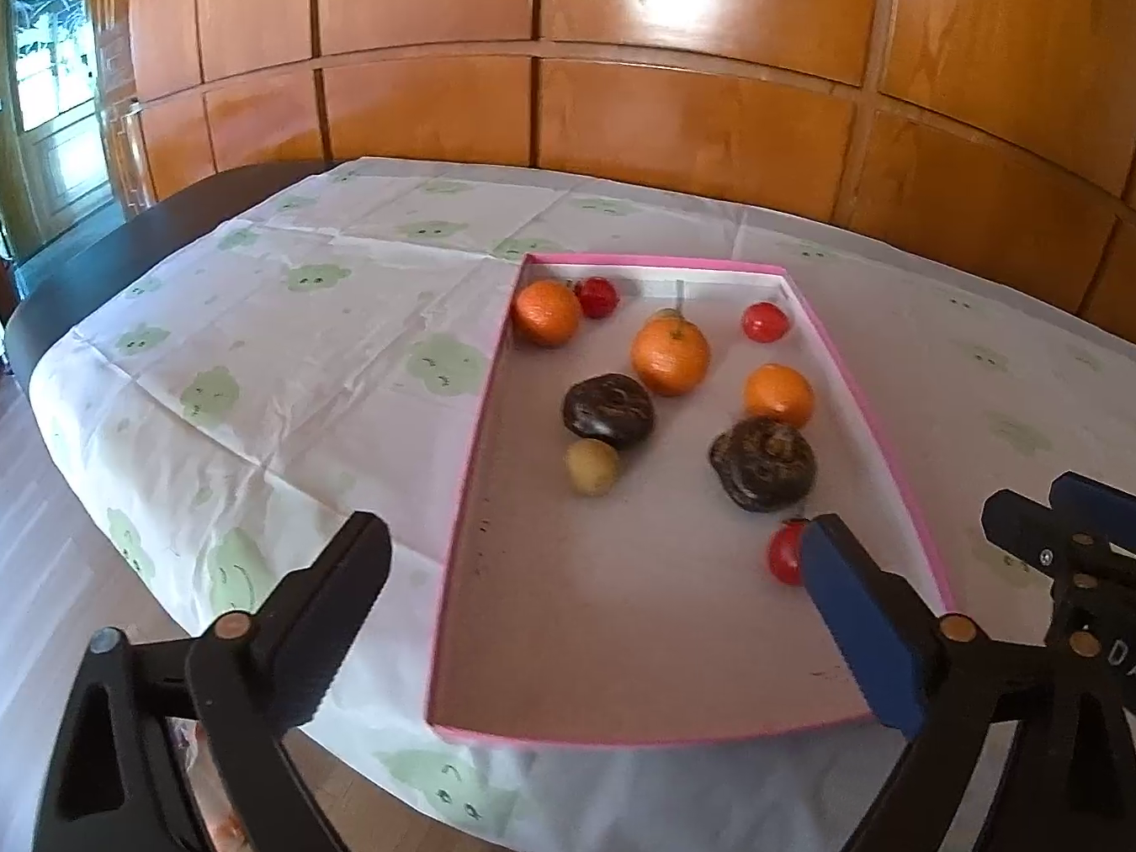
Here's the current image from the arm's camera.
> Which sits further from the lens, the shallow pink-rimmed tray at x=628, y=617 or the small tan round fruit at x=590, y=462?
The small tan round fruit.
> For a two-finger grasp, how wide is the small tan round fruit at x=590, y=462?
Approx. 0.9 inches.
